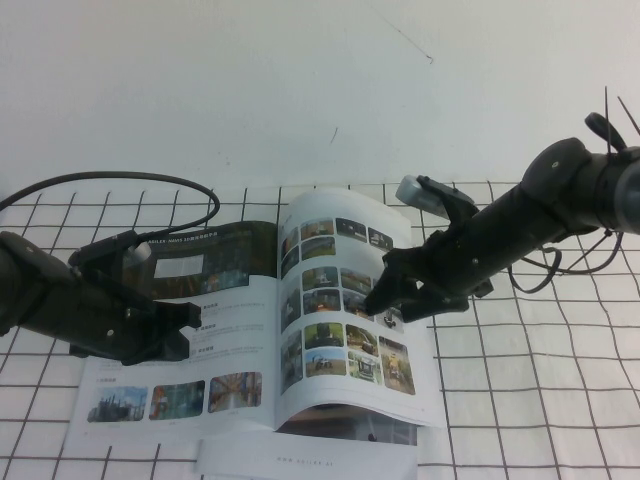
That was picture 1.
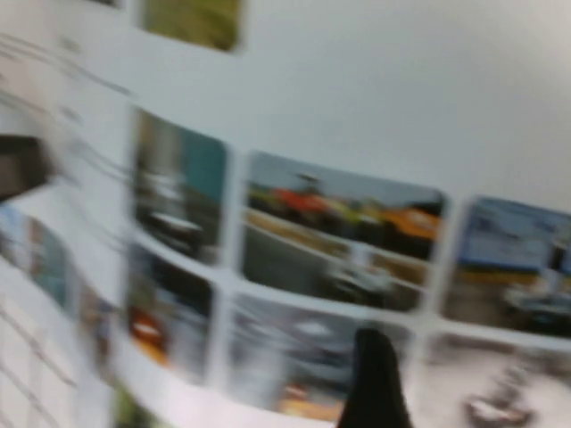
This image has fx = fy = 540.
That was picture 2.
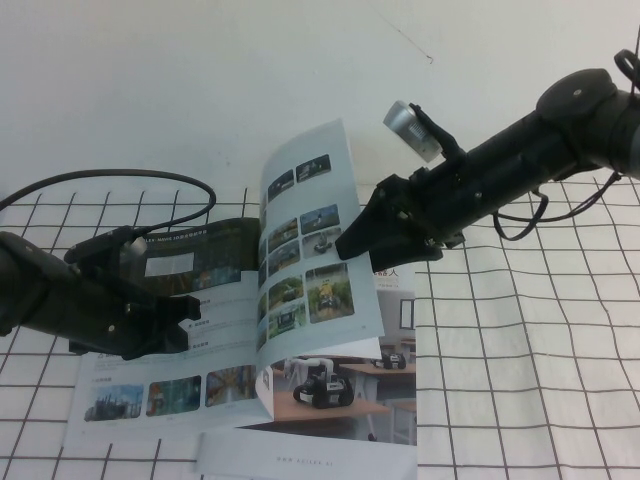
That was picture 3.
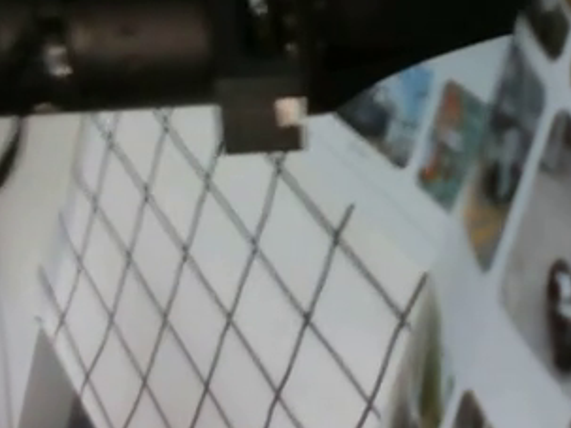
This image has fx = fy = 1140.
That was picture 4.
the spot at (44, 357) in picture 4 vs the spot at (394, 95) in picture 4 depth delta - 13.3 inches
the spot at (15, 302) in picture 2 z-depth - 12.8 inches
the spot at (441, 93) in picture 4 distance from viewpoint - 14.9 inches
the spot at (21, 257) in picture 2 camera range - 11.9 inches
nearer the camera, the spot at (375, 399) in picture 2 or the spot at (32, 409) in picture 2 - The spot at (375, 399) in picture 2
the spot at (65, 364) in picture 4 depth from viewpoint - 26.4 inches
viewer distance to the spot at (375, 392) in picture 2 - 3.5 inches
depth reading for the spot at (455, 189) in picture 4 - 14.7 inches
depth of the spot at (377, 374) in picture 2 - 3.7 inches
